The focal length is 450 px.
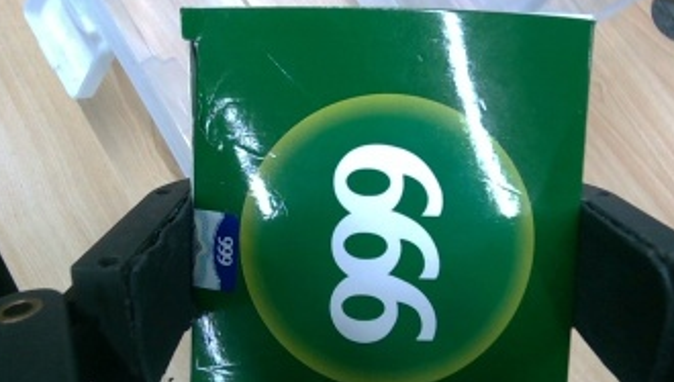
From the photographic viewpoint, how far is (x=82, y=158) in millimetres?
302

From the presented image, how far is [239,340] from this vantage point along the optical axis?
87 millimetres

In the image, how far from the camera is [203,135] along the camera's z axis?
83 mm

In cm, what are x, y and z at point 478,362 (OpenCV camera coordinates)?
(2.7, 3.3, 8.6)

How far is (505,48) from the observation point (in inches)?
3.09

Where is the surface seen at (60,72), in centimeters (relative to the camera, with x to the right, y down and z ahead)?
(-16.0, -6.8, 25.1)

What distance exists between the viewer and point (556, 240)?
8.3cm

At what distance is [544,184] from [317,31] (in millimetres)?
50

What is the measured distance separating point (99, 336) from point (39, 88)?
314mm

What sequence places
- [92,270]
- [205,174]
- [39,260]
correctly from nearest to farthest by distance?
1. [92,270]
2. [205,174]
3. [39,260]

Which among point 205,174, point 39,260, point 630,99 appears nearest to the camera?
point 205,174

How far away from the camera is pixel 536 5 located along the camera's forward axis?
337mm

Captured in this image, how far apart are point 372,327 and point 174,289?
0.121 feet

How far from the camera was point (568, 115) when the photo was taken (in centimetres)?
8.0

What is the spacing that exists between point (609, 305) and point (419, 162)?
0.041 m

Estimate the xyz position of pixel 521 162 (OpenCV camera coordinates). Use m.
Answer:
(0.034, -0.005, 0.081)

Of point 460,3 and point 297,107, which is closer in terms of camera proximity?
point 297,107

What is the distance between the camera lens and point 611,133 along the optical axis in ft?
1.062

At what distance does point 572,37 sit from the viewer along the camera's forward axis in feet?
0.256

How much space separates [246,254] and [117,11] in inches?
12.23

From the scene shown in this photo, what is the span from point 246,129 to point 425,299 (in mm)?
46

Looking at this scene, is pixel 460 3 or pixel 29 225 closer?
pixel 29 225

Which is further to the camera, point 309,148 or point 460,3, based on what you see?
point 460,3
